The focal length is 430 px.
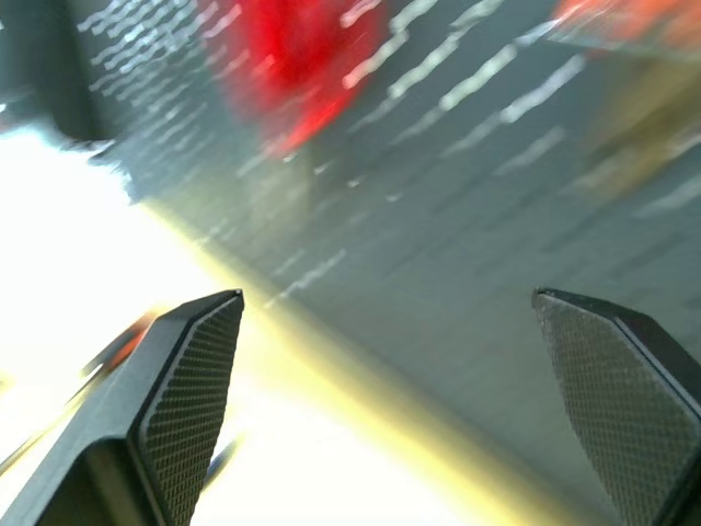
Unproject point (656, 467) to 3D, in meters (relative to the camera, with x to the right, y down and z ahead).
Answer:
(0.047, 0.031, 0.064)

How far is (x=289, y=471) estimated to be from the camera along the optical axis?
285 millimetres

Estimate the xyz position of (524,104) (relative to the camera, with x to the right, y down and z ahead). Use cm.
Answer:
(6.4, -5.7, 15.4)

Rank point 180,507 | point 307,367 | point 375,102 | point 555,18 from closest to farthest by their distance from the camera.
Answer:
point 180,507, point 555,18, point 375,102, point 307,367

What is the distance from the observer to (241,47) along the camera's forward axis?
24.5cm

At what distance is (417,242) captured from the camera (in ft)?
0.725

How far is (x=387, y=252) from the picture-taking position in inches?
9.55

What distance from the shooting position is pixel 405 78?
18.0cm

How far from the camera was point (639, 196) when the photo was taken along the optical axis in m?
0.144

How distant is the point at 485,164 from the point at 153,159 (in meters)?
0.353

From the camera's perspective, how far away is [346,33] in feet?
0.621

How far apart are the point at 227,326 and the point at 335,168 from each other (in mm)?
160

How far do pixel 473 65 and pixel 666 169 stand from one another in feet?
0.241

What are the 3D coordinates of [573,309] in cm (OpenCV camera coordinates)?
(4.6, 1.0, 8.8)

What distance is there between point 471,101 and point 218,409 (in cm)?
14.2

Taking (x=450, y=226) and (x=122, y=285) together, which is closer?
(x=450, y=226)

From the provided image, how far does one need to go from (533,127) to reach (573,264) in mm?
56

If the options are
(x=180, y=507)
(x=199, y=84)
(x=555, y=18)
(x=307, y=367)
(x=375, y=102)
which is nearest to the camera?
(x=180, y=507)

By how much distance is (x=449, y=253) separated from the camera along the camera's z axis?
0.210 metres

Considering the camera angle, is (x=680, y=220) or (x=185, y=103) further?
(x=185, y=103)

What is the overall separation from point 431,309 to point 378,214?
6.1 centimetres

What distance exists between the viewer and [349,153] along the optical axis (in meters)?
0.224
